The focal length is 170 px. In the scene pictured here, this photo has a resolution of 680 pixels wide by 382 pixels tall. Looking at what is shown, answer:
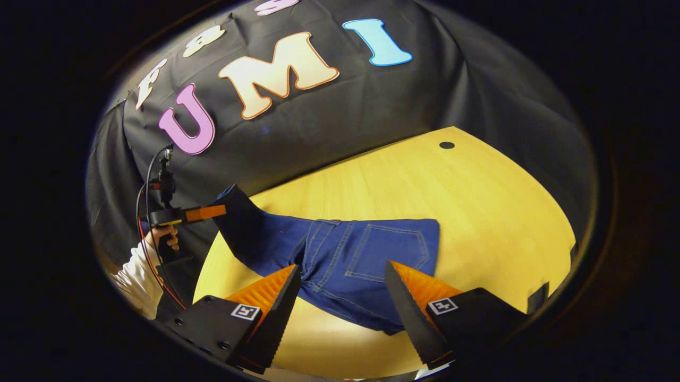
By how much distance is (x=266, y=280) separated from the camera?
108 mm

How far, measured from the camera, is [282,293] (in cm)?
9.3

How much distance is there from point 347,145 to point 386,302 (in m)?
0.578

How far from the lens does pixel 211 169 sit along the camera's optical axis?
58.2 centimetres

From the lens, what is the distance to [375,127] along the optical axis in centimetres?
57.7

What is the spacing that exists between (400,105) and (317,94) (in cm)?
30.0

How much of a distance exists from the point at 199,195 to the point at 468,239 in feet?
3.415

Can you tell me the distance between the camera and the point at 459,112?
0.517 meters

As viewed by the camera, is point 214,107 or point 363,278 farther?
point 214,107

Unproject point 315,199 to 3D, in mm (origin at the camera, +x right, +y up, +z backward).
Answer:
(-79, -17, -533)

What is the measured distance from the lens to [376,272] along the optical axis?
256 millimetres

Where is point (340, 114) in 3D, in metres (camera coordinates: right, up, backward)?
(-0.002, 0.319, -0.536)

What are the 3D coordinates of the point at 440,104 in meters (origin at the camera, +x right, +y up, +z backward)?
(0.406, 0.420, -0.515)

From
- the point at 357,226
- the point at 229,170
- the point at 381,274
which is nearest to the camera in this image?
the point at 381,274

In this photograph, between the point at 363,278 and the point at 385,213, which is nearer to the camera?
the point at 363,278

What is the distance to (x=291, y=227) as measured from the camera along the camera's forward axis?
441 mm

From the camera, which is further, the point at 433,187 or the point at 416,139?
the point at 416,139

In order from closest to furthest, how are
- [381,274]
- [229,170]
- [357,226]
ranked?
1. [381,274]
2. [357,226]
3. [229,170]

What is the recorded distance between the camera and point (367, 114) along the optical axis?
540 mm

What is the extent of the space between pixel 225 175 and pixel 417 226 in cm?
74.6

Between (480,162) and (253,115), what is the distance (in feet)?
2.536

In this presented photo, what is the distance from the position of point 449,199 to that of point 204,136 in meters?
0.852

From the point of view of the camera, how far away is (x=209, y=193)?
65.4cm
